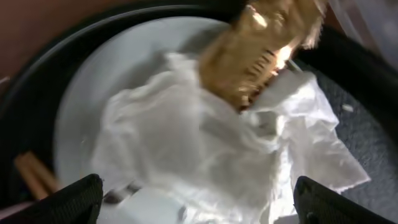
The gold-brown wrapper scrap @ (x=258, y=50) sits 8.1 cm from the gripper's fingertips.
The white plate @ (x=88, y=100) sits 12.0 cm from the gripper's fingertips.
